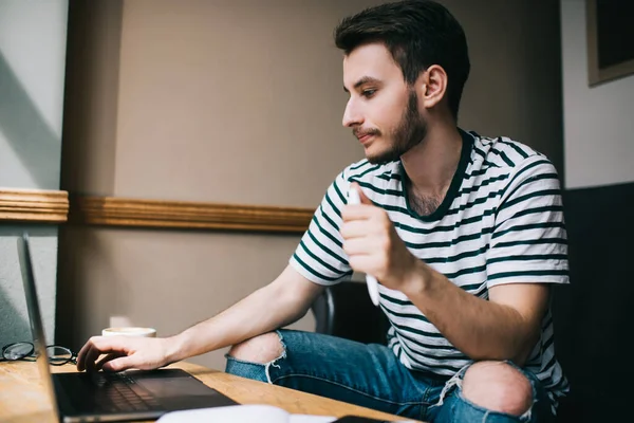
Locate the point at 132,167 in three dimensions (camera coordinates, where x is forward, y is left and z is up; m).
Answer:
(1.73, 0.55, 0.13)

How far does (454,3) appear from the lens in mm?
2295

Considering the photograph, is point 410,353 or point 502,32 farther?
point 502,32

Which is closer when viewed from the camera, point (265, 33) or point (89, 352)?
point (89, 352)

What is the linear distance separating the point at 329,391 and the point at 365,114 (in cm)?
59

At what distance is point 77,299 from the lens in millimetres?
1648

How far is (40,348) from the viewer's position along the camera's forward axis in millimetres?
746

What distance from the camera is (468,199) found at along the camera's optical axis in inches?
46.1

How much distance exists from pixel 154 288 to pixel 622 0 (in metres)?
1.98

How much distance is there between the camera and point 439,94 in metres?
1.28

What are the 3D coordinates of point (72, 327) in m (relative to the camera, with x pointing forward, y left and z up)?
(1.64, 0.69, -0.33)

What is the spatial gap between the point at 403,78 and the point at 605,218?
40.3 inches

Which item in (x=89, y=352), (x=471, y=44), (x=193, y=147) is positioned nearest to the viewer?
(x=89, y=352)

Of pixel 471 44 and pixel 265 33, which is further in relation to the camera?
pixel 471 44

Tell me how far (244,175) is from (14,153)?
0.66m

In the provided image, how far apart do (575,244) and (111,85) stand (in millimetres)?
1582

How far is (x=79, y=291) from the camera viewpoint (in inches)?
65.0

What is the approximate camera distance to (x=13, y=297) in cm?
147

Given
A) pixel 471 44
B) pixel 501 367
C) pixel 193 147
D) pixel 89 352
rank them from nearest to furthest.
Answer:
pixel 501 367 → pixel 89 352 → pixel 193 147 → pixel 471 44

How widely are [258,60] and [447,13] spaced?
0.79 meters

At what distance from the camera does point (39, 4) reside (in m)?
1.54

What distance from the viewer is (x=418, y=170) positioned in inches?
50.4

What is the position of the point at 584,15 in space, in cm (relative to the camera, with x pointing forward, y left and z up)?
(234, -108, 79)
